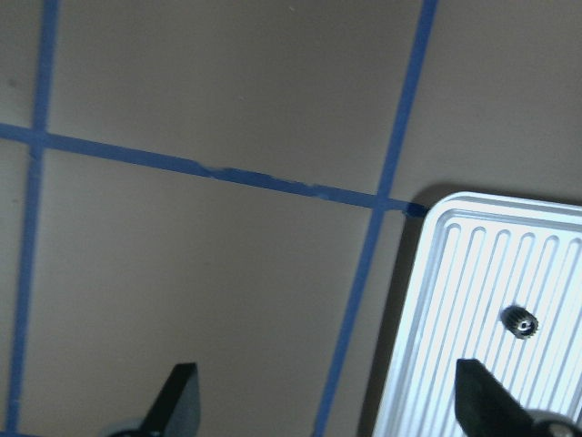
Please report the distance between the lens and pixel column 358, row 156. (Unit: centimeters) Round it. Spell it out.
Thirty centimetres.
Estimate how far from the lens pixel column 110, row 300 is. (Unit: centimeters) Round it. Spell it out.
Thirty-one centimetres.
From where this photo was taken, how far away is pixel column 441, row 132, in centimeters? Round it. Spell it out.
Thirty centimetres.
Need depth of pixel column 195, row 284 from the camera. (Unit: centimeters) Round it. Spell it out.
Thirty-one centimetres.
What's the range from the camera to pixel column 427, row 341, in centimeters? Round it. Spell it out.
Thirty-four centimetres.
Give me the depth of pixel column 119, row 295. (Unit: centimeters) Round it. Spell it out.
Thirty-one centimetres.
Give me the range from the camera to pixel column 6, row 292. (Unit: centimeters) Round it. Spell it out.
Thirty centimetres.
